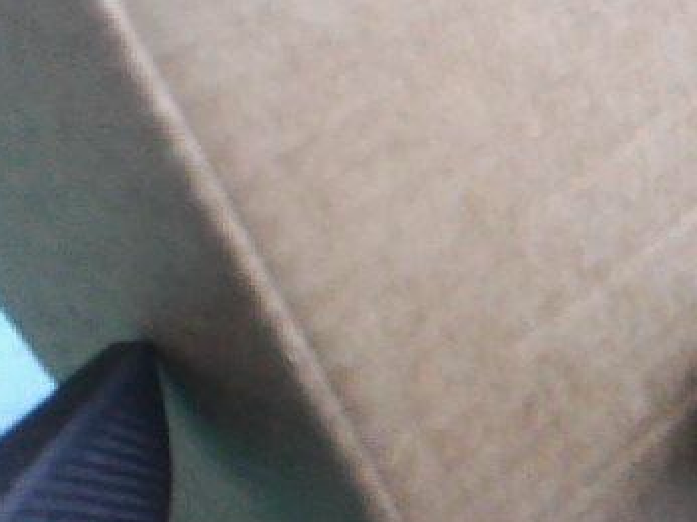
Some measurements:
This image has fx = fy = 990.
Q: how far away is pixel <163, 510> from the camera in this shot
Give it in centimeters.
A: 12.3 cm.
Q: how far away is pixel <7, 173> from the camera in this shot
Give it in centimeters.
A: 13.3 cm.
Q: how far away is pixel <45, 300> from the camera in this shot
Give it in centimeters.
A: 15.8 cm.
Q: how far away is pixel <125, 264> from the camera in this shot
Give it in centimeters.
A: 11.6 cm.
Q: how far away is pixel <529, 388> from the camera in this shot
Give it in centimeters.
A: 10.8 cm.
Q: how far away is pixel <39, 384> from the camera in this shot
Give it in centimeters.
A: 48.8 cm.
